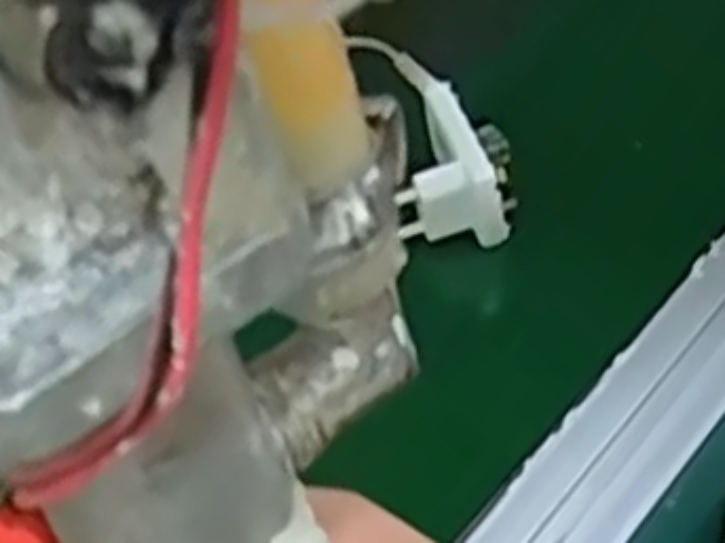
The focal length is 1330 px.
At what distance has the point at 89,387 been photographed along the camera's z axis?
0.378 feet

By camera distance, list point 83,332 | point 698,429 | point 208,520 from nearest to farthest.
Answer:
point 83,332, point 208,520, point 698,429

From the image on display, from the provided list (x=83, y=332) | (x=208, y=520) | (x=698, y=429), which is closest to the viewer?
(x=83, y=332)

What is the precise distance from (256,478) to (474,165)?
35.0 centimetres

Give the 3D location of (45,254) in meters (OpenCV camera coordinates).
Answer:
(-0.028, -0.002, 0.122)

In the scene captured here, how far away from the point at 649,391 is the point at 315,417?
32.7cm

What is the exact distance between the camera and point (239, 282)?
12.1 centimetres

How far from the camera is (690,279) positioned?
1.588 ft

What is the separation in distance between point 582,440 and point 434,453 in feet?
1.45

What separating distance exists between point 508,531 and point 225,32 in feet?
1.12

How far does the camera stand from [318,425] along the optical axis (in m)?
0.15

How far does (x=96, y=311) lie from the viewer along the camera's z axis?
0.12 m

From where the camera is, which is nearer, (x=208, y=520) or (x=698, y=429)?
(x=208, y=520)

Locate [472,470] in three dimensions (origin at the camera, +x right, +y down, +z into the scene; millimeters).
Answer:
(73, 131, 884)

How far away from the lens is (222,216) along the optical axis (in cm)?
11.9

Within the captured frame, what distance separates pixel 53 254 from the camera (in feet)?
0.40

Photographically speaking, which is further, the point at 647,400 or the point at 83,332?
the point at 647,400

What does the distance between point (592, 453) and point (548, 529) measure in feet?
0.11

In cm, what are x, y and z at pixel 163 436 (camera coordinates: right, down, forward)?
(-1.9, 1.6, 13.2)

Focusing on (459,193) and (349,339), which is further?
(459,193)

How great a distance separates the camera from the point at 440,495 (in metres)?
0.90

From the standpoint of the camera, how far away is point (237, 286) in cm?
12.1

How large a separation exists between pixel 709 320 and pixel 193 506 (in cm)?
36.8
